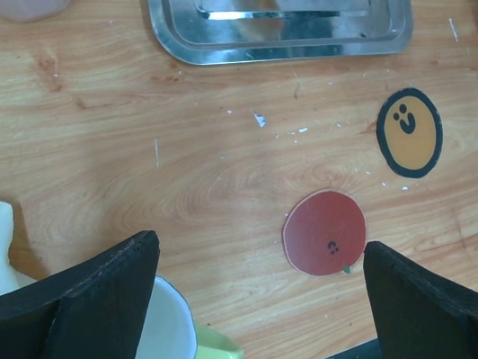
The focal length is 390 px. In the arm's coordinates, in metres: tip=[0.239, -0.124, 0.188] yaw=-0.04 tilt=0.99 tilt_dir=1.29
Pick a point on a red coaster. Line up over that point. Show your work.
Red coaster: at (325, 226)
Going straight down, the gripper lands at: (187, 233)
Error right in the picture: about 0.127 m
Error up in the picture: about 0.008 m
Picture right, in the arm's axes = (cos(yaw), sin(yaw)) = (cos(-0.04), sin(-0.04)) = (0.999, -0.040)
Picture up, in the arm's axes = (-sin(yaw), cos(yaw)) = (0.040, 0.999)
Move = error right * picture right + error up * picture up = 0.127 * (0.999, -0.040) + 0.008 * (0.040, 0.999) = (0.127, 0.003) m
New position = tip + move = (0.239, -0.124) + (0.127, 0.003) = (0.366, -0.121) m
Distance to move = sqrt(0.127^2 + 0.003^2) = 0.127 m
Already lined up (within 0.02 m)? 0.127 >= 0.02, so no
